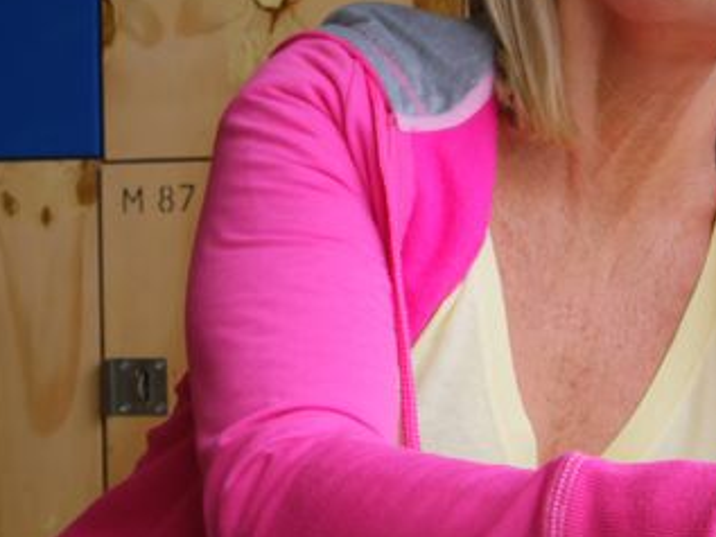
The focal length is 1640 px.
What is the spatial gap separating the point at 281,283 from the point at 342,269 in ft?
0.14

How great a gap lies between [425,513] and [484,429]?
0.29m

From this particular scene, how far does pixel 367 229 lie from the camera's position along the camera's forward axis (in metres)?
1.03

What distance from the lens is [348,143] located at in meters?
1.06

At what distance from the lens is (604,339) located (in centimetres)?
114

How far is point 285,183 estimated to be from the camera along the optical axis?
1.01 meters

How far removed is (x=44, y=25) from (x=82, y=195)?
0.24 meters

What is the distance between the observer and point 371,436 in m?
0.90

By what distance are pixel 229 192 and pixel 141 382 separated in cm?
127

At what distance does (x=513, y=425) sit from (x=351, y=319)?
0.18 meters

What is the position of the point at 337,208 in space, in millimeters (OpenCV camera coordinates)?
(-12, -38, 1018)

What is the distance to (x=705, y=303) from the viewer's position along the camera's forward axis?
113cm

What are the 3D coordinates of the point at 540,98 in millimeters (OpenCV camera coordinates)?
(131, -122, 1166)

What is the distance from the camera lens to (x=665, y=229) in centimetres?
118

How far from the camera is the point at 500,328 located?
1.11 meters

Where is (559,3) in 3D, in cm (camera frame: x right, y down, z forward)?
(15, -20, 120)

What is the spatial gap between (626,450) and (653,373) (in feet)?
0.20

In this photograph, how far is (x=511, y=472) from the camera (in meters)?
0.80
